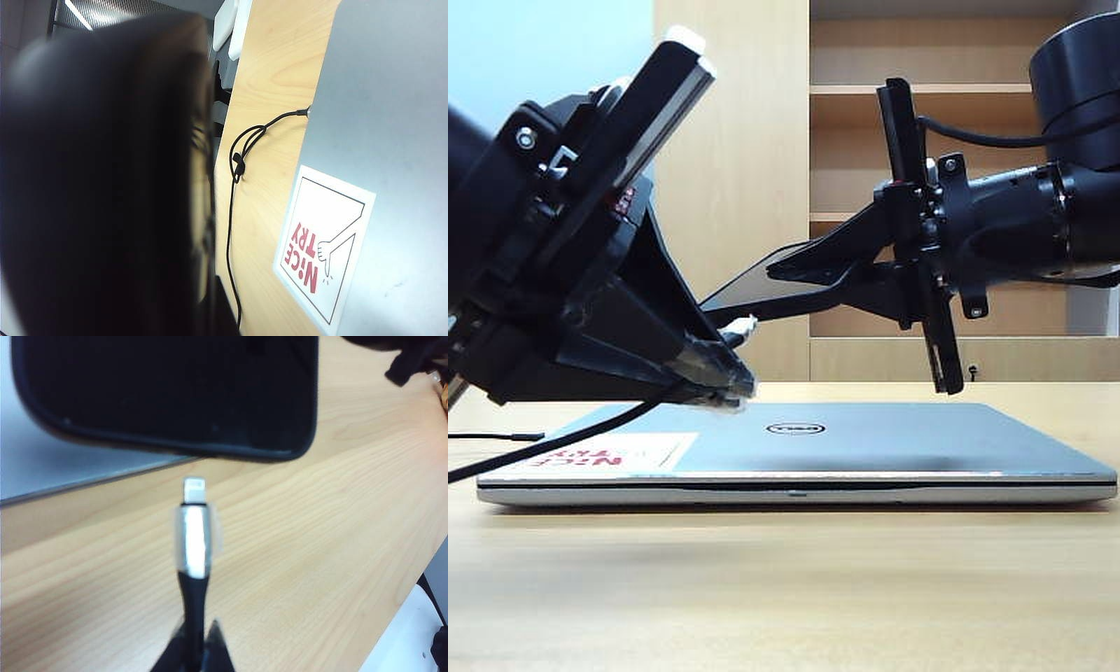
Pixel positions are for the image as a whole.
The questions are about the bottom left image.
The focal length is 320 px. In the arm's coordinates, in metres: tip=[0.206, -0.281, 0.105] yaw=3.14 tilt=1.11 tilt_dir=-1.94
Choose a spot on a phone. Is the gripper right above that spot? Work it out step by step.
Phone: pixel (165, 391)
Going straight down, the gripper lands at: (112, 645)
Error right in the image ~ -0.034 m, ignoring height (the point only appears right of the landing spot because of the viewpoint)
Error up in the image ~ 0.047 m
Image right, in the arm's axes = (cos(yaw), sin(yaw)) = (cos(3.14), sin(3.14)) = (-1.000, 0.002)
Image up, in the arm's axes = (-sin(yaw), cos(yaw)) = (-0.002, -1.000)
Move = error right * image right + error up * image up = -0.034 * (-1.000, 0.002) + 0.047 * (-0.002, -1.000) = (0.034, -0.047) m
New position = tip + move = (0.206, -0.281) + (0.034, -0.047) = (0.240, -0.328) m
Length of the move = sqrt(0.034**2 + (-0.047)**2) = 0.058 m
Lined up (within 0.02 m)? 0.058 >= 0.02, so no
